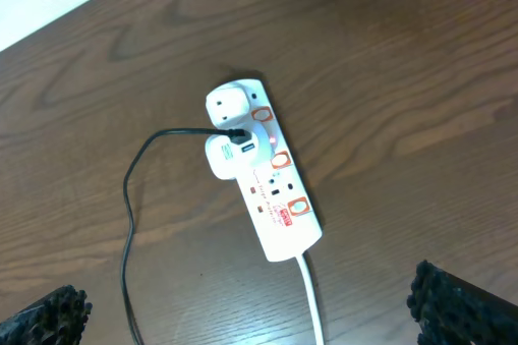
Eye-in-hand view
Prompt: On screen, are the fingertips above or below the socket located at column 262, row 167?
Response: below

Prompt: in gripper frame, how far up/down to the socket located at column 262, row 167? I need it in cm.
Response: down by 6.5 cm

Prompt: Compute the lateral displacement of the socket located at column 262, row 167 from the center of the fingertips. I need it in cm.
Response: right by 2.9 cm

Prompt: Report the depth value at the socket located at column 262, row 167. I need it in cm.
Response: 36.3 cm

